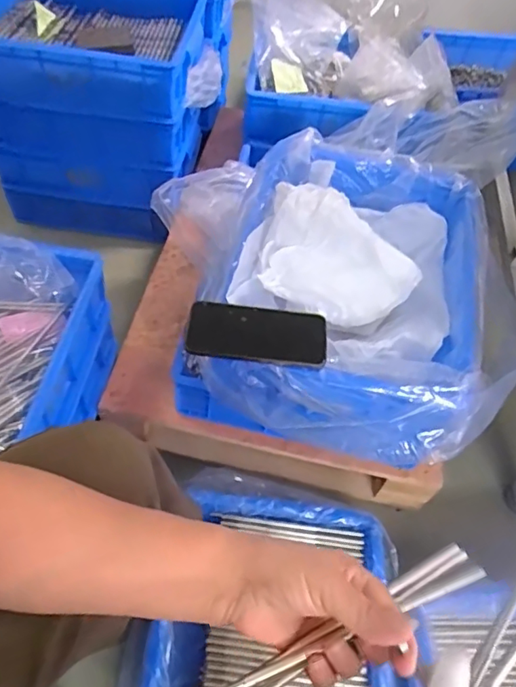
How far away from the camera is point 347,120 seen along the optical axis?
3.535ft

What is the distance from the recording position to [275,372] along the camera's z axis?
60.9cm

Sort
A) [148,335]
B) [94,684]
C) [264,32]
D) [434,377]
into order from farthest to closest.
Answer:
[264,32]
[148,335]
[94,684]
[434,377]

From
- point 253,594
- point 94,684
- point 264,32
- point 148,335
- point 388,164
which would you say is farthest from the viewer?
point 264,32

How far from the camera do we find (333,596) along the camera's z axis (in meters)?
0.33

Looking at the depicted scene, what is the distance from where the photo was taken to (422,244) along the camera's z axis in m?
0.81

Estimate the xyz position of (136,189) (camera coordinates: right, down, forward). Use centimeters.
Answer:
(-25.3, -31.7, 110.0)

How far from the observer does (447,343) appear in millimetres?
675

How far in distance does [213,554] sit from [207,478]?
0.50m

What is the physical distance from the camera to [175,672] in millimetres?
713

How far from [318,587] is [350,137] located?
2.908 feet

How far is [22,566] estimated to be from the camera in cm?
32.7

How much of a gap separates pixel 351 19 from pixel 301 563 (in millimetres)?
1126

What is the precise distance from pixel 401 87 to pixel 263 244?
0.51 m

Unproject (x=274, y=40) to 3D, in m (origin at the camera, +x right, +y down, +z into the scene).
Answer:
(0.029, -0.586, 1.068)

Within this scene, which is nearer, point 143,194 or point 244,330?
point 244,330

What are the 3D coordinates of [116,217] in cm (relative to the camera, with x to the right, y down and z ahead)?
(-31.5, -27.6, 117.1)

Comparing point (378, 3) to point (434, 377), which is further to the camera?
point (378, 3)

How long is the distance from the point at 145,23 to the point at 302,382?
0.83 m

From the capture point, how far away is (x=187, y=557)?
0.34m

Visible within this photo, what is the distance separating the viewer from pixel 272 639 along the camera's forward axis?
14.07 inches

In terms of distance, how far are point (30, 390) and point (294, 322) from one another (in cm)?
37.0

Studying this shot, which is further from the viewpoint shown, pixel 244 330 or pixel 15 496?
pixel 244 330
